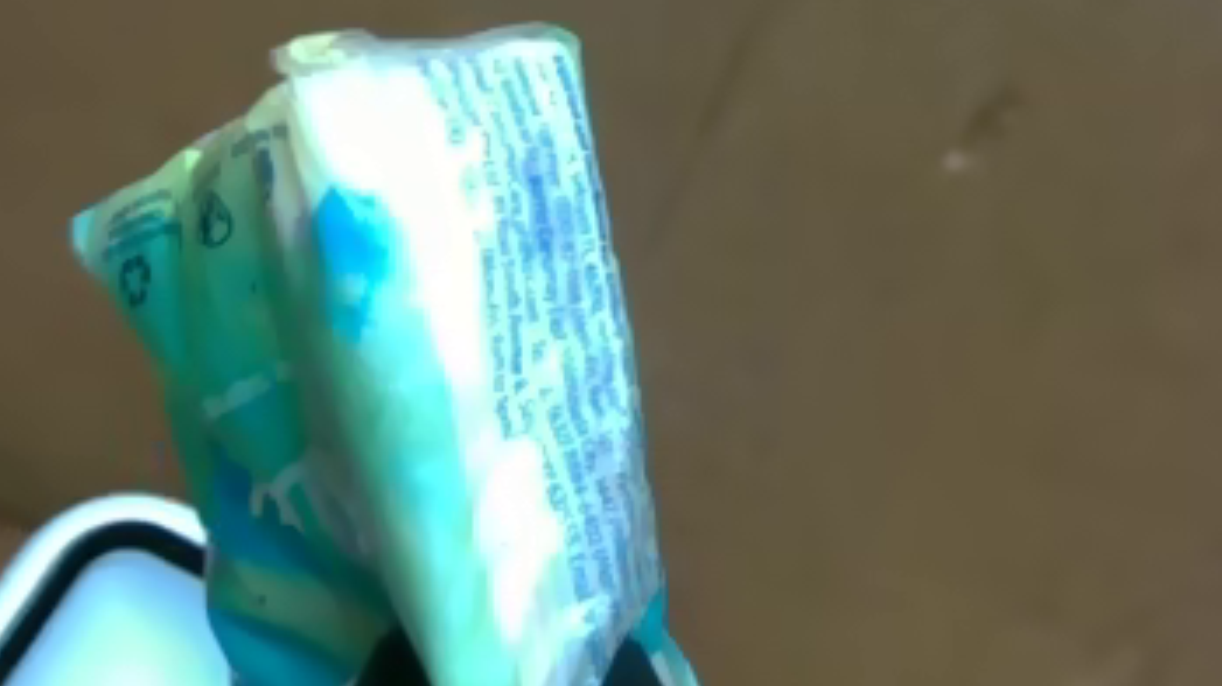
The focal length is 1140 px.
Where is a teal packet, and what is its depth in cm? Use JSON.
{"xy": [358, 267], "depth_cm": 7.5}
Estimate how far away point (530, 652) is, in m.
0.081
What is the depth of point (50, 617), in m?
0.228
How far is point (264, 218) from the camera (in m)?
0.084
